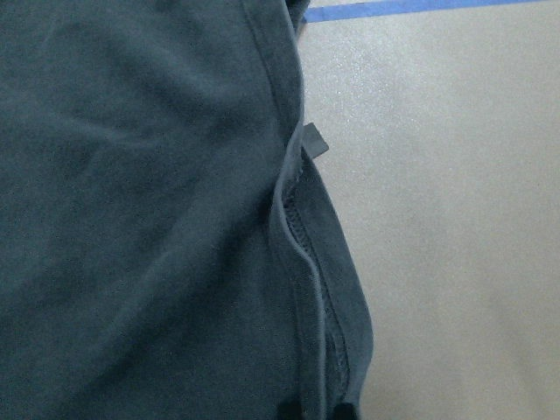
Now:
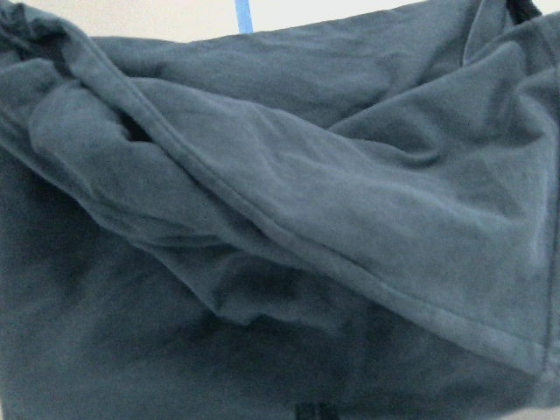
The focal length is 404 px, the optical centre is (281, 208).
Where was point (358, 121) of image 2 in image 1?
out of view
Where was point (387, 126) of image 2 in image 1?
out of view
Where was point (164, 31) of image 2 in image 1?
out of view
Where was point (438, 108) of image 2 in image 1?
out of view
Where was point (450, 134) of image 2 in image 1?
out of view
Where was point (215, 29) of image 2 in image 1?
out of view
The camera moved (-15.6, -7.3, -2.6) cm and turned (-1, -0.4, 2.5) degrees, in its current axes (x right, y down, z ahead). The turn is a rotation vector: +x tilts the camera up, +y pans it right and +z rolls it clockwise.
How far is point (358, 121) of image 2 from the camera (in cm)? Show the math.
Match in image 1: out of view, so can't triangulate
Depth ≈ 22.4 cm
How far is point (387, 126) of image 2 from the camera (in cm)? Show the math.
Match in image 1: out of view, so can't triangulate
Depth ≈ 22.0 cm
